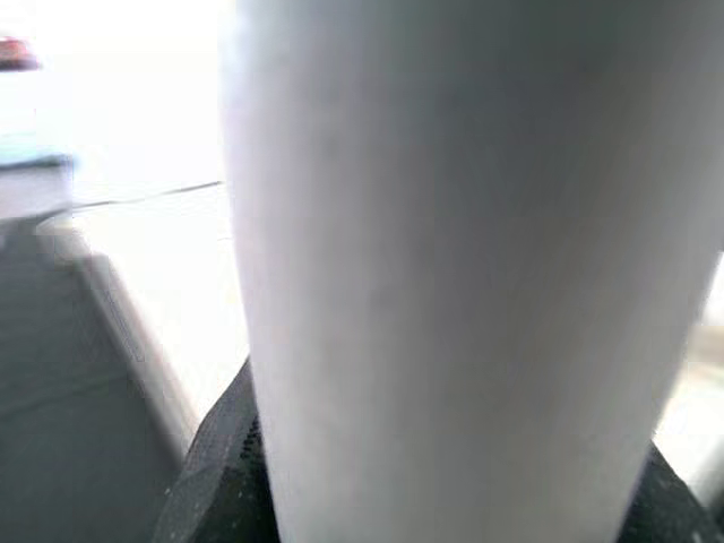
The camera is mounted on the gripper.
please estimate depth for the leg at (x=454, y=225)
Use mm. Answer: 44 mm
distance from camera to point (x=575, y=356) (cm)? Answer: 4.9 cm
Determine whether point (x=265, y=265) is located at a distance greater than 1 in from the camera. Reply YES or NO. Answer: YES
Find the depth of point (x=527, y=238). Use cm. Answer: 4.4 cm
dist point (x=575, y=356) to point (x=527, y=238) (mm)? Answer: 15 mm
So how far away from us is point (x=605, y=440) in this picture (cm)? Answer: 5.7 cm
